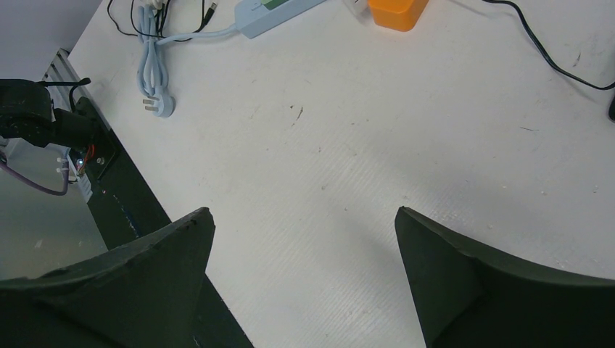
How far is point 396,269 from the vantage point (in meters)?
0.29

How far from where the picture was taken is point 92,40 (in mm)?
656

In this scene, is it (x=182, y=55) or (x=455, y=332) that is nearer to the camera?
(x=455, y=332)

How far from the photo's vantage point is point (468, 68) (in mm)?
293

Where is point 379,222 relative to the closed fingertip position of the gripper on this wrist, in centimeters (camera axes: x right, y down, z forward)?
(7.1, 2.7, 15.4)

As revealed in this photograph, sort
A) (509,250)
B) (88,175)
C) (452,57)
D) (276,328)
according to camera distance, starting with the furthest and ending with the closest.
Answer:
(88,175), (276,328), (452,57), (509,250)

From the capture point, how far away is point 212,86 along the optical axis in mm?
453

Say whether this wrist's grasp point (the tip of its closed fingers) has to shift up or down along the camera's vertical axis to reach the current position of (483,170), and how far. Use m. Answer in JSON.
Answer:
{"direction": "up", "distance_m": 0.023}

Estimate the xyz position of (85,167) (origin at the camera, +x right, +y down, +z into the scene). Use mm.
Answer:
(-404, -18, 564)

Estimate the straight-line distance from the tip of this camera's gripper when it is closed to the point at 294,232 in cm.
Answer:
20.0

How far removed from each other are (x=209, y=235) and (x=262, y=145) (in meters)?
0.25

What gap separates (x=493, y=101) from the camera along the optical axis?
27.8cm

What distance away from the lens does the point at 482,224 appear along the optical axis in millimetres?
263

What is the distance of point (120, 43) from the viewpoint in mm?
600

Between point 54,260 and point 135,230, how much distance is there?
0.23 m

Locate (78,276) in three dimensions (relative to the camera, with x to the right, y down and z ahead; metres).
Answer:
(-0.053, 0.023, 0.071)

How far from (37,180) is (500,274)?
83.8cm

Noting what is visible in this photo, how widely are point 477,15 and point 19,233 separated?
88.5 centimetres

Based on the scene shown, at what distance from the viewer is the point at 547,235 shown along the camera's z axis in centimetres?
24.1

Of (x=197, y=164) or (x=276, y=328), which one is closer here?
(x=276, y=328)

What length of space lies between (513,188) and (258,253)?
262mm

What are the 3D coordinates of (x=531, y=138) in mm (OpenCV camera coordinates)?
(187, -32, 259)

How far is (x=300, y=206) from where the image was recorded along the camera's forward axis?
0.35 m

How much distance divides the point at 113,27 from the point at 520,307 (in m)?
0.78

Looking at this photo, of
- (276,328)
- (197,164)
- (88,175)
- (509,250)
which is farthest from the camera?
(88,175)

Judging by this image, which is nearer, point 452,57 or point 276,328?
point 452,57

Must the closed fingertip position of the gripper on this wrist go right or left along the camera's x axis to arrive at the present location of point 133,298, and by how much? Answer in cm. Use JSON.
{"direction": "left", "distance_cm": 4.5}
